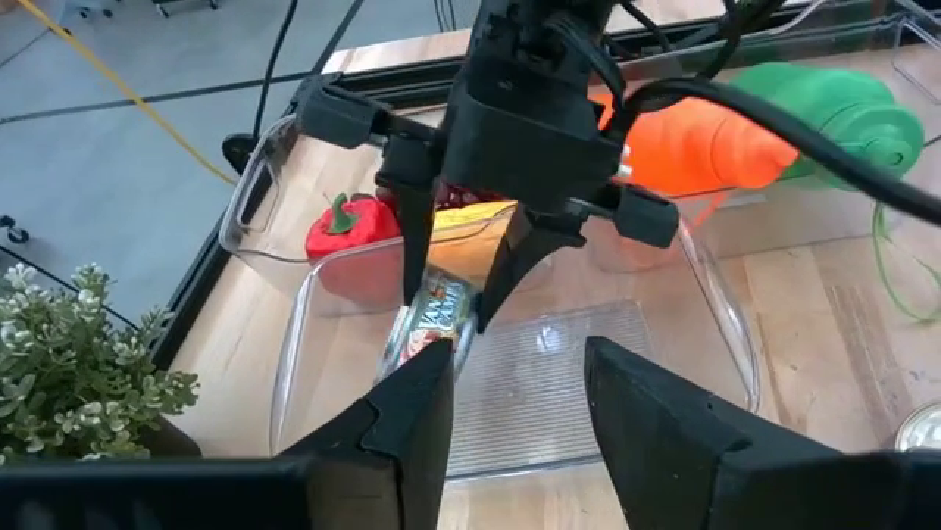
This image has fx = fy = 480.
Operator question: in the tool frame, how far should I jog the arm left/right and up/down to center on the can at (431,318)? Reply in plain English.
The alignment correction needed for the can at (431,318) in the gripper's frame is 1.3 inches left and 2.1 inches down.
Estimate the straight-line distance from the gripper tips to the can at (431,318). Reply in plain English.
The can at (431,318) is located 5.7 inches from the end effector's fingertips.
